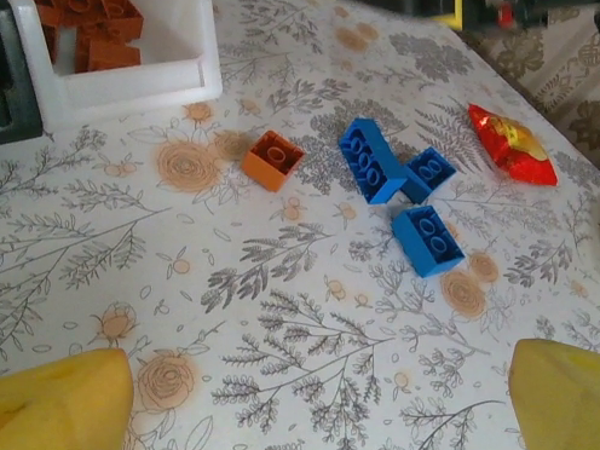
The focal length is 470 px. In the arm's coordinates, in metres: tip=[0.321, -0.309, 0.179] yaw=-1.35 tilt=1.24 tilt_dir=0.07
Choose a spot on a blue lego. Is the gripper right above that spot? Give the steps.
Blue lego: pixel (432, 249)
Spot straight below the gripper: below the picture
Offset right in the picture ≈ 0.148 m
Offset up in the picture ≈ 0.163 m
Picture right, in the arm's axes = (cos(yaw), sin(yaw)) = (cos(-1.35), sin(-1.35)) = (0.219, -0.976)
Picture up, in the arm's axes = (-sin(yaw), cos(yaw)) = (0.976, 0.219)
Move = offset right * picture right + offset up * picture up = 0.148 * (0.219, -0.976) + 0.163 * (0.976, 0.219) = (0.192, -0.109) m
New position = tip + move = (0.321, -0.309) + (0.192, -0.109) = (0.513, -0.418) m
Distance to move = sqrt(0.192^2 + (-0.109)^2) = 0.221 m
Lined up (within 0.02 m)? 0.221 >= 0.02, so no
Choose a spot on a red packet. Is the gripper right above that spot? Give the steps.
Red packet: pixel (513, 146)
Spot straight below the gripper: below the picture
Offset right in the picture ≈ 0.272 m
Offset up in the picture ≈ 0.320 m
Picture right, in the arm's axes = (cos(yaw), sin(yaw)) = (cos(-1.35), sin(-1.35)) = (0.219, -0.976)
Picture up, in the arm's axes = (-sin(yaw), cos(yaw)) = (0.976, 0.219)
Move = offset right * picture right + offset up * picture up = 0.272 * (0.219, -0.976) + 0.320 * (0.976, 0.219) = (0.372, -0.195) m
New position = tip + move = (0.321, -0.309) + (0.372, -0.195) = (0.693, -0.504) m
Distance to move = sqrt(0.372^2 + (-0.195)^2) = 0.420 m
Lined up (within 0.02 m)? 0.420 >= 0.02, so no
